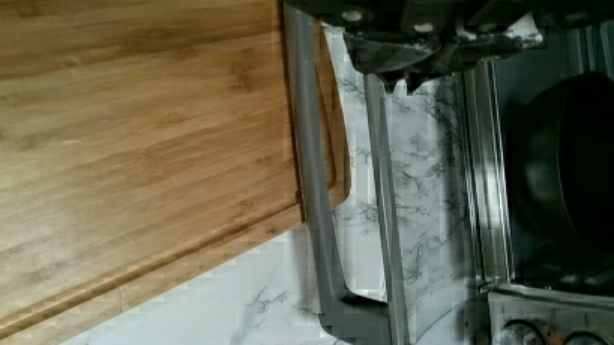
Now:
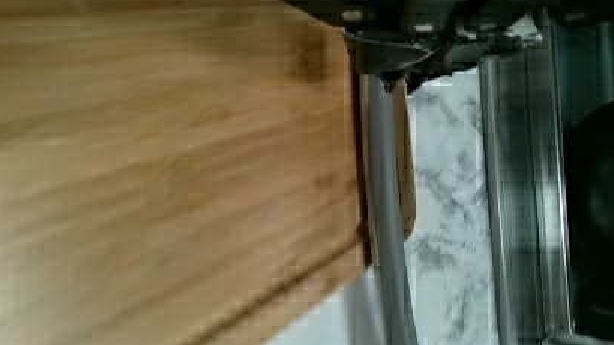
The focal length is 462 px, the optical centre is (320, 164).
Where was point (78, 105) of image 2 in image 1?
[83, 120]
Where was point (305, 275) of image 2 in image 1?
[250, 224]
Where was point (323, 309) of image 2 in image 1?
[276, 253]
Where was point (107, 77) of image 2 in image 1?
[99, 101]
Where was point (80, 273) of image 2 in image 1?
[88, 217]
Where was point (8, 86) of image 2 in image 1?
[42, 112]
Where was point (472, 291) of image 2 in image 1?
[426, 247]
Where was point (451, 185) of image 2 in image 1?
[403, 161]
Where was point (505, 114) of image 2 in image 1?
[455, 100]
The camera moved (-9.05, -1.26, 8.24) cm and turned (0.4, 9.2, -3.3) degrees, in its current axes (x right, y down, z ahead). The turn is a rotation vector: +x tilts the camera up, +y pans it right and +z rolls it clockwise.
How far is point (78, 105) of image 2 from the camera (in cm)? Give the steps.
In image 1: (83, 120)
Lens distortion: small
Corrected for the turn = (83, 120) rotated by (-0.4, -9.2, 3.3) degrees = (-16, 102)
Shift in x = -16 − 78 = -94 px
Pixels from centre = -16 − 320 = -336 px
Depth = (focal length × move right − pixels from centre × move ahead) ÷ shift = (462 × (-9.05) − (-336) × 8.24) ÷ (-94) = (-4181.1 − (-2768.64)) ÷ (-94) = -1412.46 ÷ (-94) = 15.0 cm
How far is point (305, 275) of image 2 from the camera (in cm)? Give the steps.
In image 1: (250, 224)
Lens distortion: small
Corrected for the turn = (250, 224) rotated by (-0.4, -9.2, 3.3) degrees = (168, 223)
Shift in x = 168 − 305 = -137 px
Pixels from centre = 168 − 320 = -152 px
Depth = (focal length × move right − pixels from centre × move ahead) ÷ shift = (462 × (-9.05) − (-152) × 8.24) ÷ (-137) = (-4181.1 − (-1252.48)) ÷ (-137) = -2928.62 ÷ (-137) = 21.4 cm
